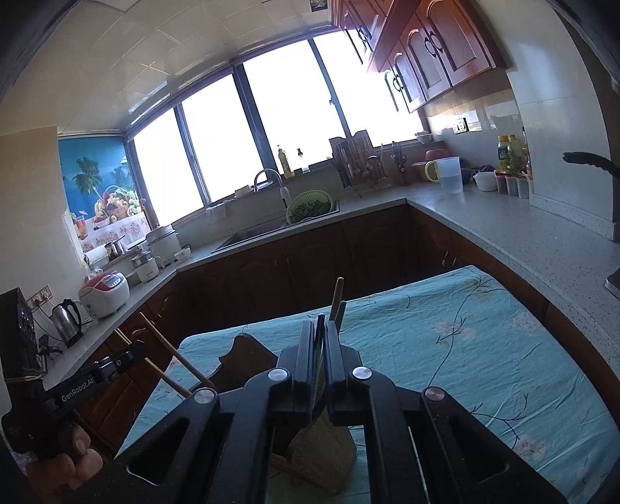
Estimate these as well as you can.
[INFO] holder (x, y): <322, 454>
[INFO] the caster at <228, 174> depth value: Caster not found
